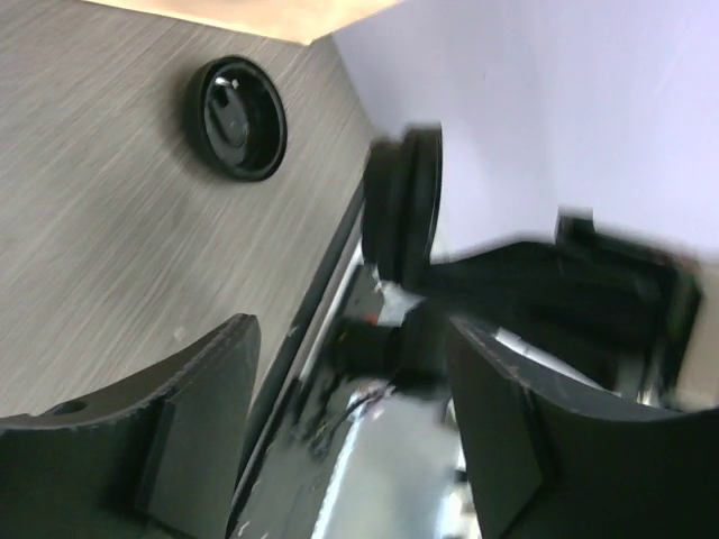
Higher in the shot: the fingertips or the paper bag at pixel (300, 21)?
the paper bag at pixel (300, 21)

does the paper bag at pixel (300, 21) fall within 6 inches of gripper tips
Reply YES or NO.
NO

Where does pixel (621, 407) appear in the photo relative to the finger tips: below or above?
below

